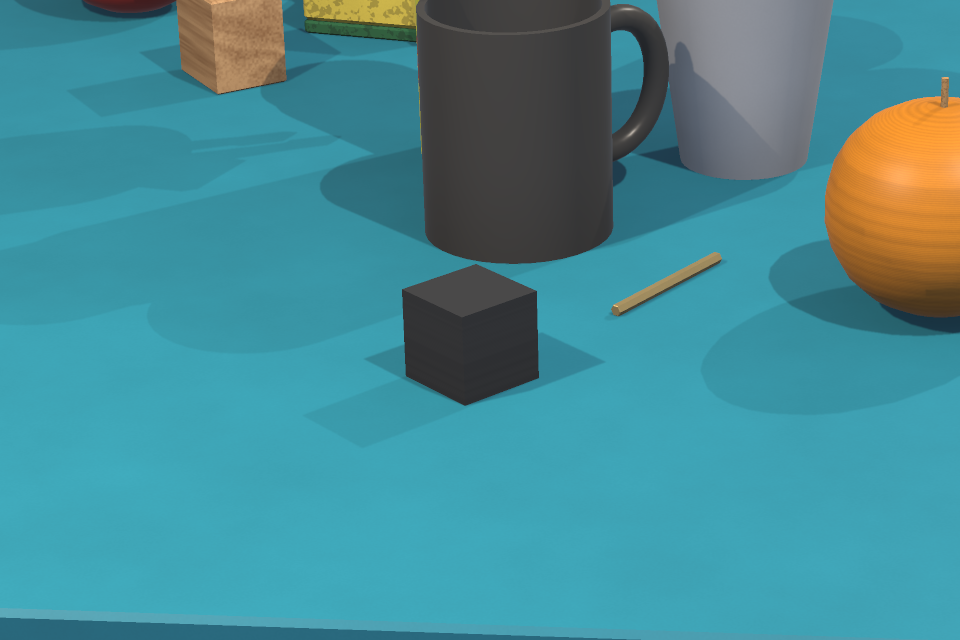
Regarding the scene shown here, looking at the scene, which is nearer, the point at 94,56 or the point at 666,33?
the point at 666,33

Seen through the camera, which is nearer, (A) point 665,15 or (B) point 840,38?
(A) point 665,15

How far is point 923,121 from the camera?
3.123 feet

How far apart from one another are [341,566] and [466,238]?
0.770ft

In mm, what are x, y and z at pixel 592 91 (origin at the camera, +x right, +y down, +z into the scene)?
(41, -83, 1022)

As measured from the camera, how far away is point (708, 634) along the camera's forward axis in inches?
30.99

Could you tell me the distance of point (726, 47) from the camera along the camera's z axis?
1077 mm

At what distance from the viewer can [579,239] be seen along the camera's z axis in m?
1.039

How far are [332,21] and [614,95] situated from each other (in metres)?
0.156

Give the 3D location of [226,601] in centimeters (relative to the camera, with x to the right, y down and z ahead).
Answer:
(-7.3, 8.1, 81.1)

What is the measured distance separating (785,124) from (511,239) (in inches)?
5.27

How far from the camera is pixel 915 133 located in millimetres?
948

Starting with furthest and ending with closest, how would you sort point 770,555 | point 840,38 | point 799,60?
point 840,38
point 799,60
point 770,555

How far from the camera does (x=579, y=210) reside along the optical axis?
40.74 inches

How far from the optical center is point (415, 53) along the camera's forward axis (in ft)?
4.137

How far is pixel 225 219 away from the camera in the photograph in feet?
3.556

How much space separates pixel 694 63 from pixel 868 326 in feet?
0.526
